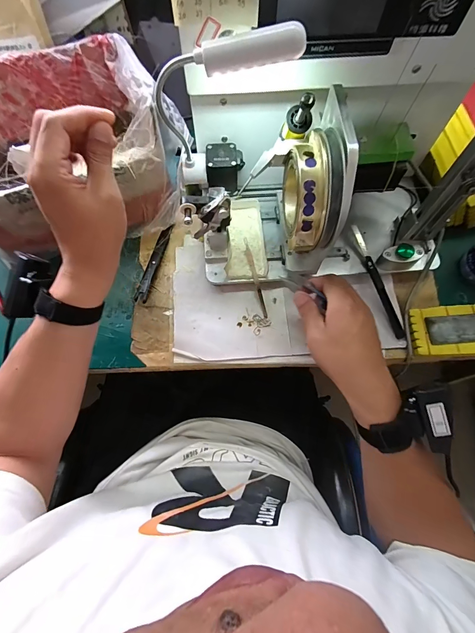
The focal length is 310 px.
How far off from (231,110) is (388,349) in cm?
38.4

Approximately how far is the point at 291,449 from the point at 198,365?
21.9 cm

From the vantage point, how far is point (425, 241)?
0.49 metres

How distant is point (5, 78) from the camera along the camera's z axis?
42.1cm

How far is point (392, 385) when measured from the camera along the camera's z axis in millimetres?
346

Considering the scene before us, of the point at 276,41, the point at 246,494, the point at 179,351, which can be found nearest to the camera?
the point at 276,41

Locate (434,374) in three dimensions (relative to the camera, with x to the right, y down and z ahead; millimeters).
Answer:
(630, 188, 1009)

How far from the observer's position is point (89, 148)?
0.965ft

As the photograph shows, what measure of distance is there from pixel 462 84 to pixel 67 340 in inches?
22.11

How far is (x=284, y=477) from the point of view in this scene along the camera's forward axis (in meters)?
0.41

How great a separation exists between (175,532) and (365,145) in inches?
19.01

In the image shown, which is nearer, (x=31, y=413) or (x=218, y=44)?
(x=218, y=44)

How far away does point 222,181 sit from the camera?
0.45 meters

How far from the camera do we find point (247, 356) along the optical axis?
43.9cm

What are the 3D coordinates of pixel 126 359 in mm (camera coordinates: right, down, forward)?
(-158, 62, 440)

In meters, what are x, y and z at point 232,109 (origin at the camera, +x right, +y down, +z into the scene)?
(-0.007, -0.261, 0.413)

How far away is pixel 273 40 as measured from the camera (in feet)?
0.86

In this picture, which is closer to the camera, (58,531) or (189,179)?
(58,531)

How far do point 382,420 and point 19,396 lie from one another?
0.38m

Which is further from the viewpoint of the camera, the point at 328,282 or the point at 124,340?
the point at 124,340

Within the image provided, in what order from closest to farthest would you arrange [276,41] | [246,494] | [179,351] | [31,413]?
[276,41] → [31,413] → [246,494] → [179,351]

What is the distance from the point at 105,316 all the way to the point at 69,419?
153 mm

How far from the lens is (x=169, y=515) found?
1.026 feet
